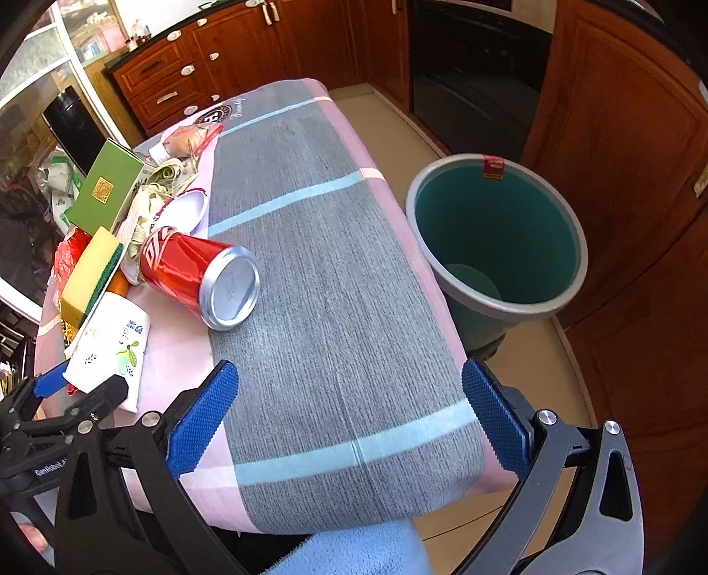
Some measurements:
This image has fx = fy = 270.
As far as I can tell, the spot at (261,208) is 9.3 inches from the camera.
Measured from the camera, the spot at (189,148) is 11.8 inches away.
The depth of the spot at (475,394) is 3.6 inches.
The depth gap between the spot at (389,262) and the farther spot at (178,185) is 2.9 inches.
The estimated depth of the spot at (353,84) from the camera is 47.4 inches.
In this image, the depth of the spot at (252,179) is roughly 10.4 inches.
